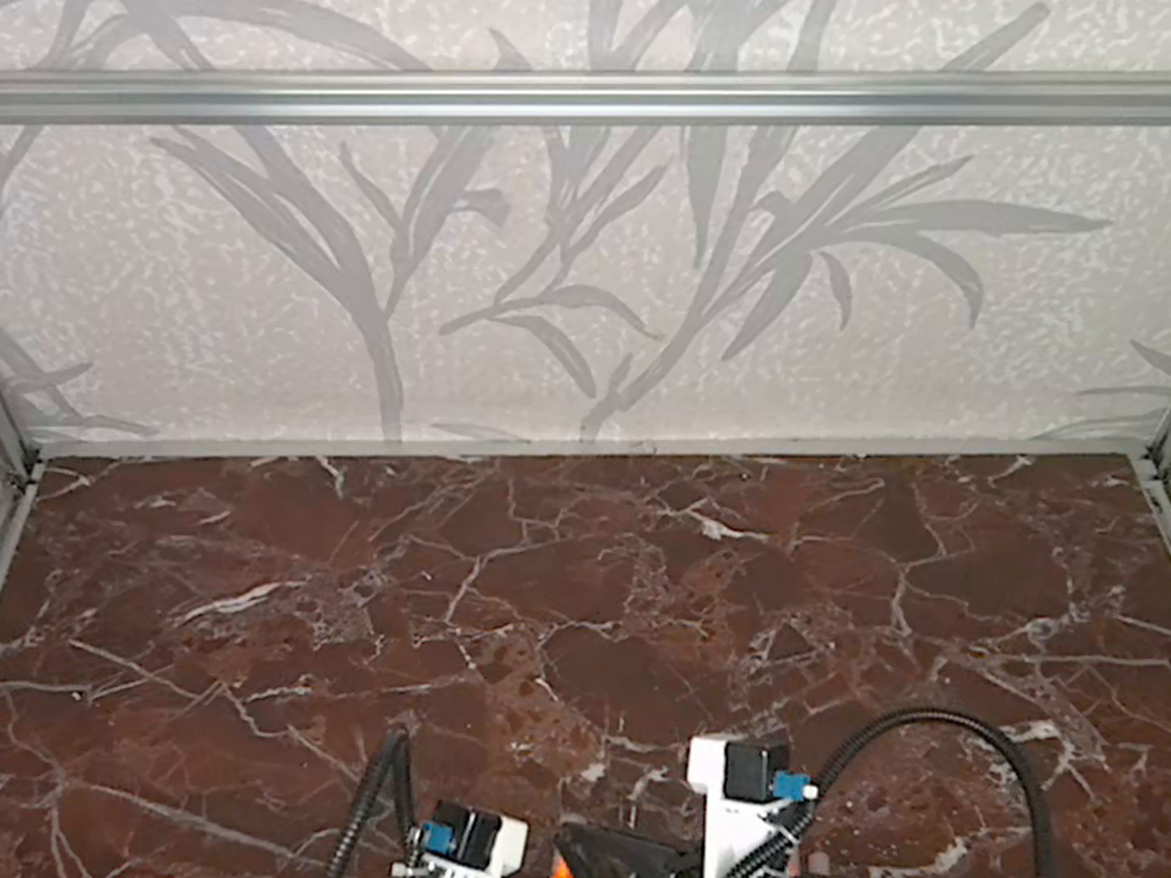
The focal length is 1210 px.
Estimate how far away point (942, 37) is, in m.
0.956
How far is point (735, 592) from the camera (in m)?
1.130
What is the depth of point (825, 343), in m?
1.192
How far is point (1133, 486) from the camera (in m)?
1.223
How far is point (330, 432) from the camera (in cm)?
127.1
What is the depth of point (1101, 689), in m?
1.061
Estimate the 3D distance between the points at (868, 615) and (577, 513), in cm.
29.3
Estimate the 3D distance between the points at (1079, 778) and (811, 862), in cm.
24.8
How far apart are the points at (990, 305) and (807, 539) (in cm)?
28.2
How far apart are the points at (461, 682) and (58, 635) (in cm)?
37.1
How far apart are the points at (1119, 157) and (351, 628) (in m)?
0.785
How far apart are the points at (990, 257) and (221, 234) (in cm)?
70.0
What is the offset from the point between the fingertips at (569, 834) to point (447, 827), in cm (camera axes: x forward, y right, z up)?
-7.0, -6.7, 2.0
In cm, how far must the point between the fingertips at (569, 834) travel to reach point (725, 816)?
11.2
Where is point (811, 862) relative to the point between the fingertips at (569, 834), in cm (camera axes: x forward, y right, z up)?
22.3, 19.4, -7.3
